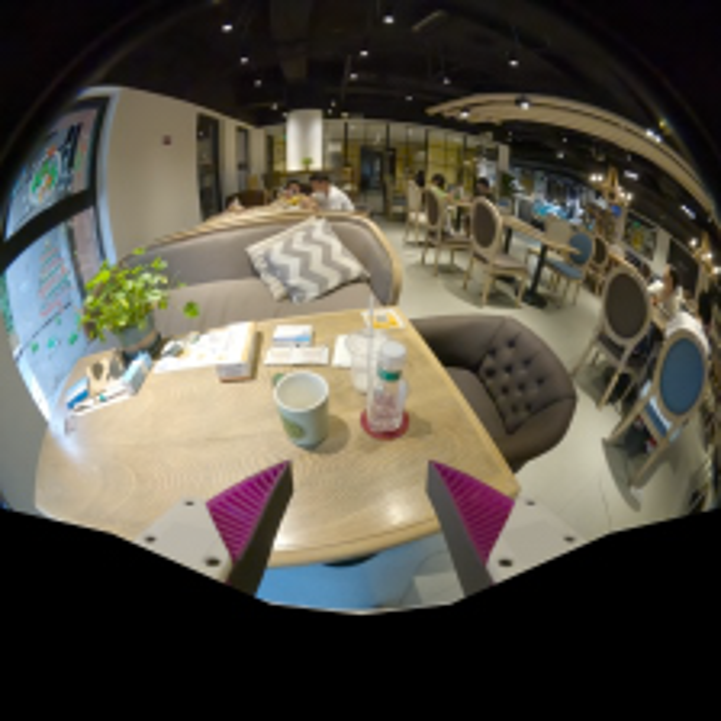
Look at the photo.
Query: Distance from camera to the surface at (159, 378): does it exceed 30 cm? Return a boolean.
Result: True
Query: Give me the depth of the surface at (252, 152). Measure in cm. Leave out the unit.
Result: 439
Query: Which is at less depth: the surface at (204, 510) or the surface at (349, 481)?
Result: surface at (204, 510)
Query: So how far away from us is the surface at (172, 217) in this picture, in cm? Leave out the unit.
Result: 208
